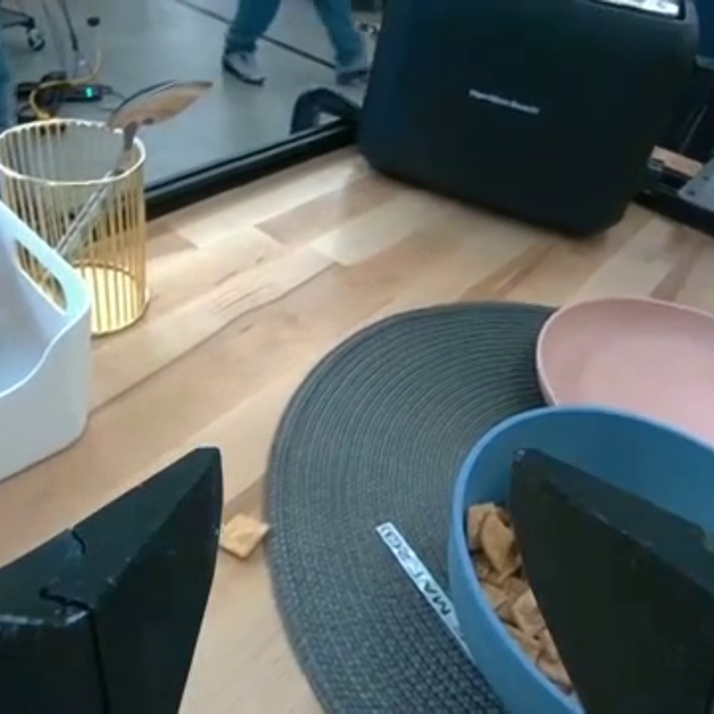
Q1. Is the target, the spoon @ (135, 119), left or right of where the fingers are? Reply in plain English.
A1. For alignment with the spoon @ (135, 119), the direction of travel is left.

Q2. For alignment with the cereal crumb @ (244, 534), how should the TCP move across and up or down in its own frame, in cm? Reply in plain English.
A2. To line the gripper up with the cereal crumb @ (244, 534) in its own frame, it should move 4.0 centimetres to the left and 12.0 centimetres down.

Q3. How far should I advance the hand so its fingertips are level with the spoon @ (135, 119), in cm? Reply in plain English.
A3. In the gripper's forward direction, the gap from the tips to the spoon @ (135, 119) measures 22.5 centimetres.

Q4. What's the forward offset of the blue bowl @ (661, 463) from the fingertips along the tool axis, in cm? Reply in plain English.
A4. Measured along the approach axis, the fingertips are short of the blue bowl @ (661, 463) by 15.8 centimetres.

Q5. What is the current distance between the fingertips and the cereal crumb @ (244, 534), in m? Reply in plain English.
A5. The cereal crumb @ (244, 534) sits 0.200 metres from the gripper's fingertips.

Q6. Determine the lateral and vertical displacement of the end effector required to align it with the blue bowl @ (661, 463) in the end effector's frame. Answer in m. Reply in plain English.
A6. To line the gripper up with the blue bowl @ (661, 463) in its own frame, it should move 0.147 metres to the right and 0.084 metres down.

